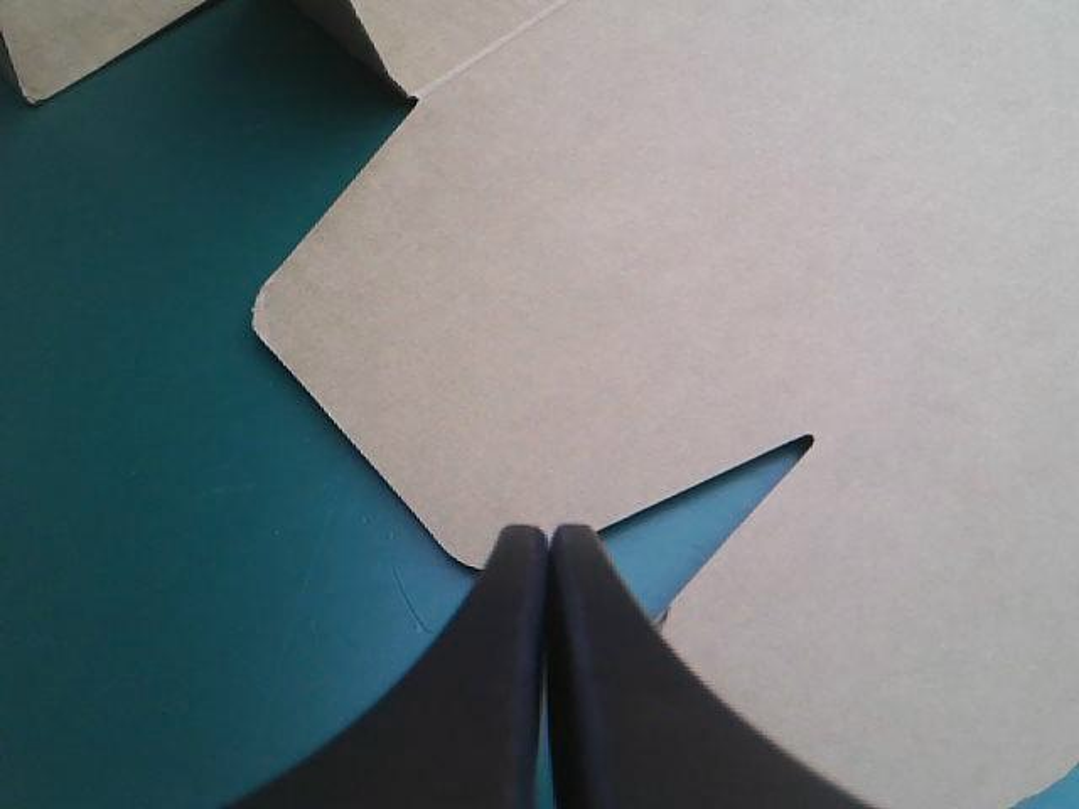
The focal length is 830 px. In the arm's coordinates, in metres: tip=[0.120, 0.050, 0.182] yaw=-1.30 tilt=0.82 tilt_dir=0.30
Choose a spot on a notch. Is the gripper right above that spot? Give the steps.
Notch: at (740, 481)
Where the gripper would land: (547, 670)
Gap right in the image ~ 0.055 m
Gap up in the image ~ 0.051 m
Image right, in the arm's axes = (cos(yaw), sin(yaw)) = (cos(-1.30), sin(-1.30)) = (0.267, -0.964)
Image up, in the arm's axes = (-sin(yaw), cos(yaw)) = (0.964, 0.267)
Move = gap right * image right + gap up * image up = 0.055 * (0.267, -0.964) + 0.051 * (0.964, 0.267) = (0.064, -0.039) m
New position = tip + move = (0.120, 0.050) + (0.064, -0.039) = (0.184, 0.011) m
Length of the move = sqrt(0.064**2 + (-0.039)**2) = 0.075 m
Lined up (within 0.02 m)? 0.075 >= 0.02, so no
